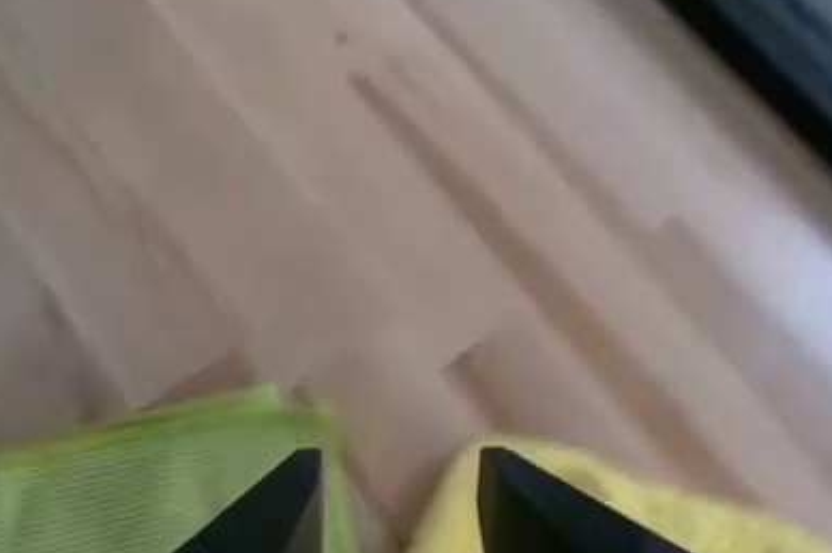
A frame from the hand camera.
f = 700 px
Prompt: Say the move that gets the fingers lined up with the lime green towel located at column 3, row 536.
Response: The move is 0.108 m left and 0.063 m down.

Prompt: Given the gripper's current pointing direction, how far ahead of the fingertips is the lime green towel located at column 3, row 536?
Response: Looks like 0.073 m.

